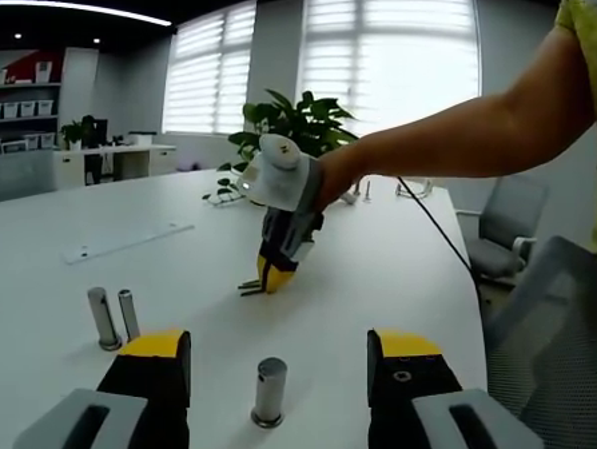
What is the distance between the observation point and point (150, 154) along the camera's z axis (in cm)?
284.9

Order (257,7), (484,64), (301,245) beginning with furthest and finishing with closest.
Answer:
(257,7)
(484,64)
(301,245)

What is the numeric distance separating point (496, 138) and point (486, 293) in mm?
2102

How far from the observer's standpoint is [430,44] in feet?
6.216

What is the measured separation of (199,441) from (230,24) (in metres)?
4.006

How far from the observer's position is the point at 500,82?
1.670 m

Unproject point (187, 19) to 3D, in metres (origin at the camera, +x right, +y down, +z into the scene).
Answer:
(-1.634, -3.134, 3.228)

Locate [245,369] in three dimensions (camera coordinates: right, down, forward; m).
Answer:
(-0.047, 0.137, 0.237)

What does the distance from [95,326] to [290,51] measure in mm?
3000

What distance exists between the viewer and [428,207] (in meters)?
1.050

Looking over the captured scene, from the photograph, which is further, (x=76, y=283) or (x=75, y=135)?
(x=75, y=135)

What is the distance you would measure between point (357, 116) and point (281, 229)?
234.9 centimetres

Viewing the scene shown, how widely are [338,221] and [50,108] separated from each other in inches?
206.81

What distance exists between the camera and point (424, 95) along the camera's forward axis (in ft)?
6.761

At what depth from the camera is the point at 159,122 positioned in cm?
390.0

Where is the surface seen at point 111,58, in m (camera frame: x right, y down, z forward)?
(-3.614, -3.254, 3.911)

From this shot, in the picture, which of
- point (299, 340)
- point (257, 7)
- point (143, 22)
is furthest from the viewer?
point (143, 22)

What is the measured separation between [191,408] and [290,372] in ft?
0.322

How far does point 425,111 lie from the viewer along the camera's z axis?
82.37 inches

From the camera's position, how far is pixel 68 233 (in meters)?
0.440

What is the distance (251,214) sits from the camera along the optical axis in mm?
726

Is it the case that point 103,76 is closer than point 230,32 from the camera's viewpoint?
No

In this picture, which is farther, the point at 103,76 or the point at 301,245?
the point at 103,76
